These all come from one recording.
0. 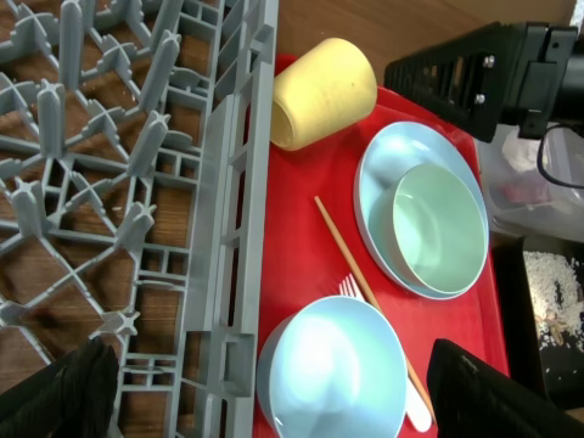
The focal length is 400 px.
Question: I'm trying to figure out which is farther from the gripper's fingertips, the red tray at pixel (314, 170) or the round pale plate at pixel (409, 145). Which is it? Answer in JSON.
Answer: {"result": "round pale plate"}

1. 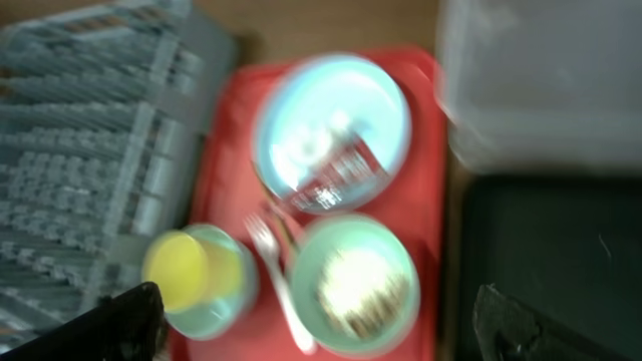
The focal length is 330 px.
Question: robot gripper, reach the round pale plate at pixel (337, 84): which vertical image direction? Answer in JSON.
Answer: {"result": "up"}

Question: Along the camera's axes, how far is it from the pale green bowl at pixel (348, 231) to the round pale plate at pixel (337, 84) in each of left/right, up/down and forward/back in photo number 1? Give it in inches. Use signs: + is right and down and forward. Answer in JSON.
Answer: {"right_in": 0, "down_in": -7, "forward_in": 3}

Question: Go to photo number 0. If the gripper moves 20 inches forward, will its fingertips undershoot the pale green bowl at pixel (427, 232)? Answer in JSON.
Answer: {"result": false}

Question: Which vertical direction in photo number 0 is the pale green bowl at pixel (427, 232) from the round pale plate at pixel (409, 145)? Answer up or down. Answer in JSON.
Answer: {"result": "down"}

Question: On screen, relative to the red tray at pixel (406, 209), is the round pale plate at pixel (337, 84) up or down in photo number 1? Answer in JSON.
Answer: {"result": "up"}

